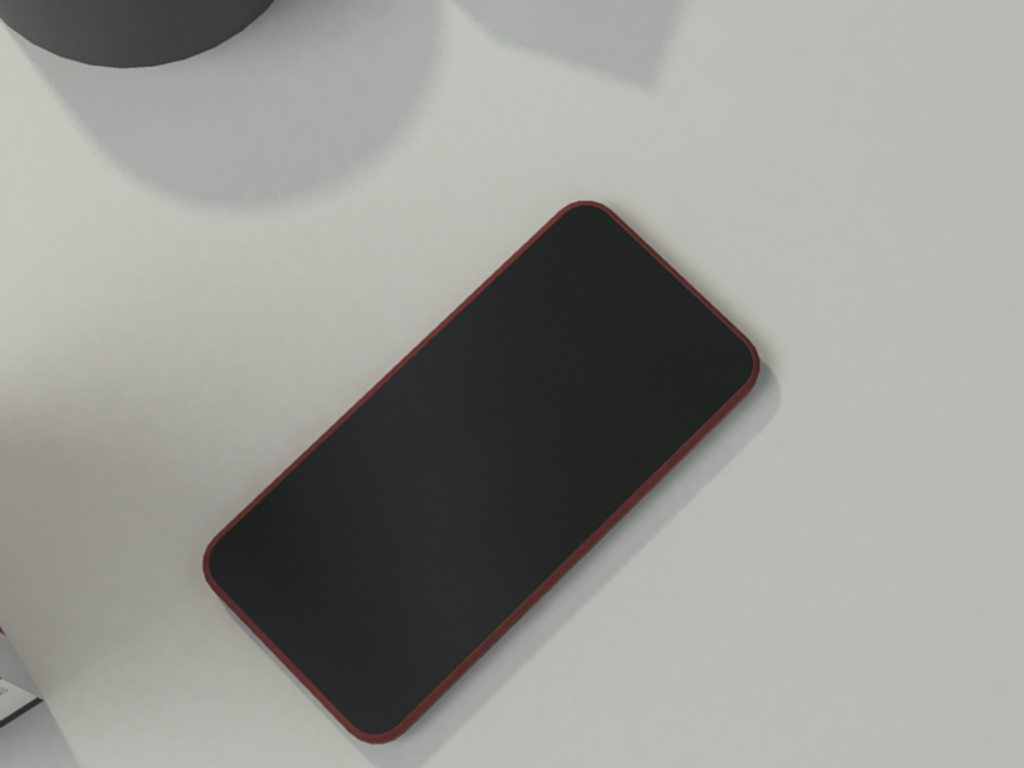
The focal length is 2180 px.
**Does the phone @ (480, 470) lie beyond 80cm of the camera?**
no

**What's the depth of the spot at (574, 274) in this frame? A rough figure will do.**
Looks like 61cm.

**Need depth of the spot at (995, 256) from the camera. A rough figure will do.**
The camera is 62cm from the spot at (995, 256).

